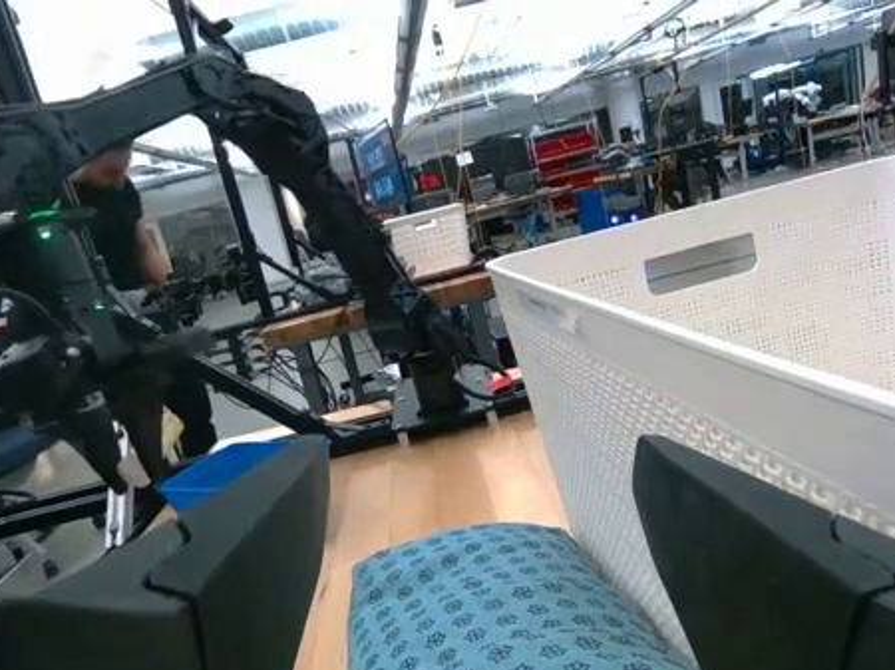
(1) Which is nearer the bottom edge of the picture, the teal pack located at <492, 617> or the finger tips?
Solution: The teal pack located at <492, 617>
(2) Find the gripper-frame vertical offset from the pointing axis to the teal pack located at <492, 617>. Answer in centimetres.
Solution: Down 14.3 centimetres
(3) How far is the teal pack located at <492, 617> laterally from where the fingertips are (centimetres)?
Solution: Right 1.6 centimetres
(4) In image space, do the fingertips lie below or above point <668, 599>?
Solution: Above
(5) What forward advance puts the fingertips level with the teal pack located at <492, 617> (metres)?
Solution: Around 0.120 metres
